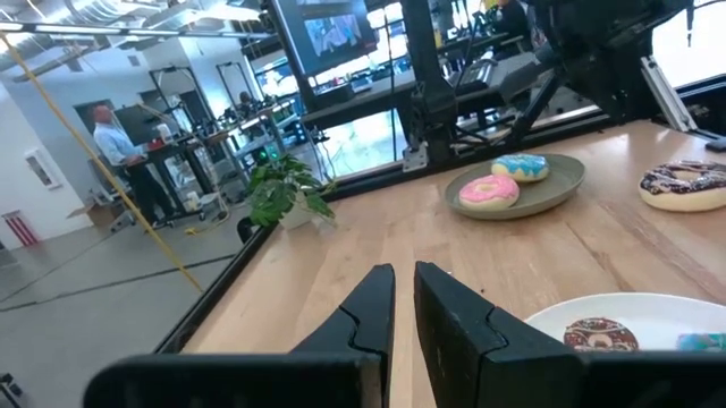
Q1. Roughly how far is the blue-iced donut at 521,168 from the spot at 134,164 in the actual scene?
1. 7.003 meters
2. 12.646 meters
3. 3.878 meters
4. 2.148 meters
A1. 3. 3.878 meters

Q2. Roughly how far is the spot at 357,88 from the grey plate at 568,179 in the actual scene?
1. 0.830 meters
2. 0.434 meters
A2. 1. 0.830 meters

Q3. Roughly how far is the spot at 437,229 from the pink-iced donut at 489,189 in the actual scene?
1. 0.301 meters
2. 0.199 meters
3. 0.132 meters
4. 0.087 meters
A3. 4. 0.087 meters

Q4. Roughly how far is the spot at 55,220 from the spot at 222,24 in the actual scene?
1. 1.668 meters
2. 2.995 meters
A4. 2. 2.995 meters

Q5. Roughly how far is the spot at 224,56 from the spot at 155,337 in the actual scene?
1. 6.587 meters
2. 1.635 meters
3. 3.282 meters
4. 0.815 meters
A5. 3. 3.282 meters

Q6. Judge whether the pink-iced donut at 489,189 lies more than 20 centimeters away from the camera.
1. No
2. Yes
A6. 2. Yes

